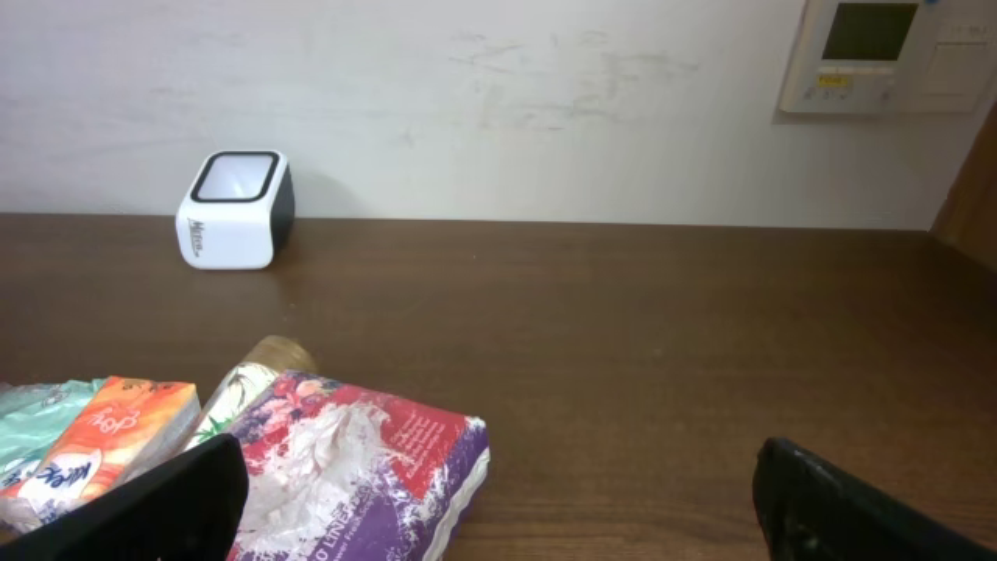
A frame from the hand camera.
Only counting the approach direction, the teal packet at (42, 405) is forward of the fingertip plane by 15.2 centimeters.
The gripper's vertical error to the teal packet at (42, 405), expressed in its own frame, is 11.0 centimeters down.
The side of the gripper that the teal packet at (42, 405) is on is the left.
